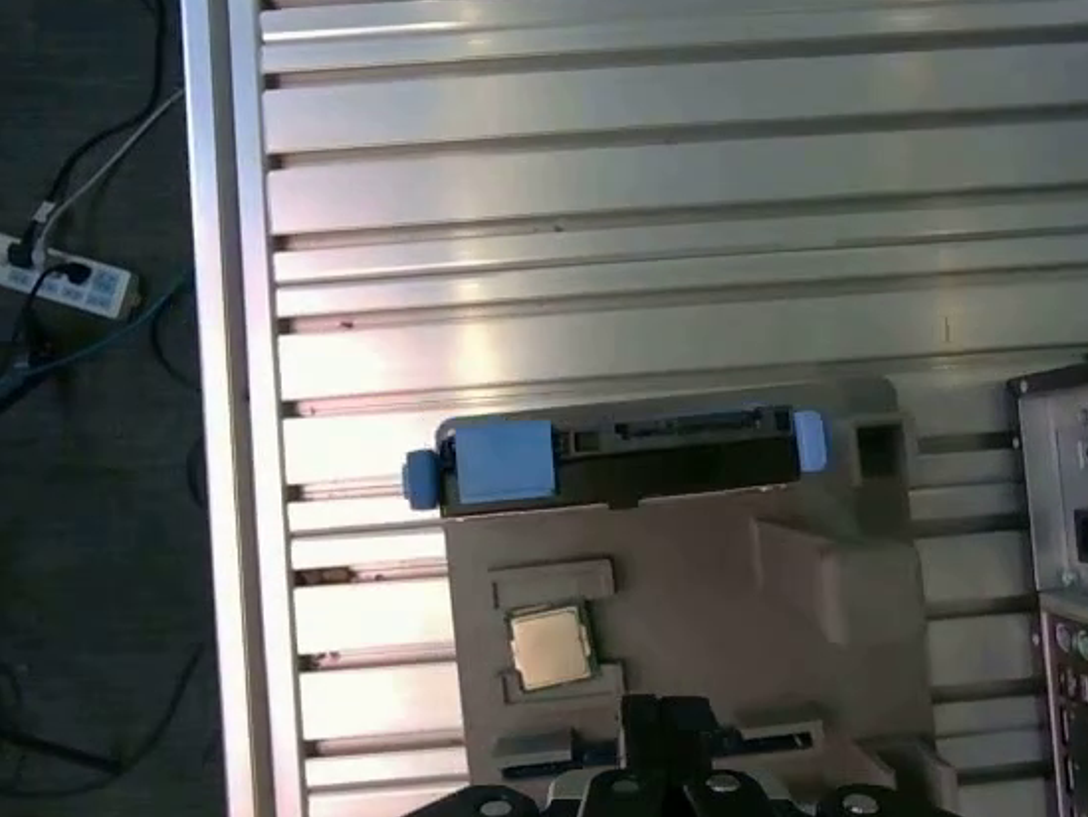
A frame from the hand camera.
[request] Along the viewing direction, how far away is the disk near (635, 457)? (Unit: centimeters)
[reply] Estimated at 21.9 cm.
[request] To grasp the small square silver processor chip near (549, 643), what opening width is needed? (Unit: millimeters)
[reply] 36 mm, roughly.
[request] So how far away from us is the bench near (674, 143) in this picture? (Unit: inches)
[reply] Estimated at 15.0 in.
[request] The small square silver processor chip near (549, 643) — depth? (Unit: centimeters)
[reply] Around 34.9 cm.
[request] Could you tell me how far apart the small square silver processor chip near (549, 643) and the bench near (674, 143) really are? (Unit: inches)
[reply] Straight line: 9.6 in.
